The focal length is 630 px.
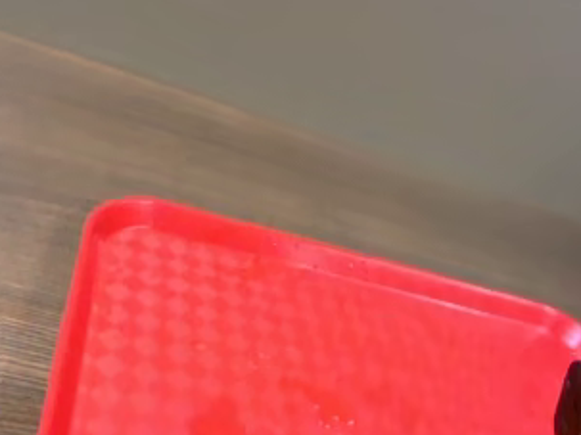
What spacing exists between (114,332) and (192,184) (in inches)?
6.70

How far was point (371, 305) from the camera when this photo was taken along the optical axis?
1.424 feet

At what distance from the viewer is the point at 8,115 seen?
0.438m

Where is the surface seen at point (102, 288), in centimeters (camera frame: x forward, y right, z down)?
(33.9, -10.4, 3.9)

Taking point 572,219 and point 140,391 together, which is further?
point 572,219

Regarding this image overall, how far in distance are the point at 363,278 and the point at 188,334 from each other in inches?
6.14

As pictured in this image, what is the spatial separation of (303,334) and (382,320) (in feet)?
0.227

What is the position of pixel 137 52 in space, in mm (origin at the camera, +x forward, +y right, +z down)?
(576, -147, -157)

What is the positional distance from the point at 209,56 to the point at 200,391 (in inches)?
14.53

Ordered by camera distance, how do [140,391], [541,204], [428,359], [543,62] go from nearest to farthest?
[140,391], [428,359], [543,62], [541,204]

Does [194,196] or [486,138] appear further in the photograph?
[486,138]

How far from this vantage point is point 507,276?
562 millimetres

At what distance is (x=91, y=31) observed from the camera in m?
0.558

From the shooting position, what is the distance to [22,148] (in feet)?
1.354

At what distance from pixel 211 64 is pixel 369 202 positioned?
20.0 centimetres

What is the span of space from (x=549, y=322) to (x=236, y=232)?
0.263 meters

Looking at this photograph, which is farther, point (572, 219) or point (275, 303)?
point (572, 219)

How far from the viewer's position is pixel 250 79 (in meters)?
0.609

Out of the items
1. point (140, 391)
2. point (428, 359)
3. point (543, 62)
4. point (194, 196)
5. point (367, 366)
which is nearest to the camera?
point (140, 391)

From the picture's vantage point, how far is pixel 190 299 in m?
0.363

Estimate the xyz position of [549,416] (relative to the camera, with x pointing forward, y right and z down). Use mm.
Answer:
(419, 165, 127)

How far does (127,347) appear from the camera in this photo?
31.4cm

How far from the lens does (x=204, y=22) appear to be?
0.569 metres
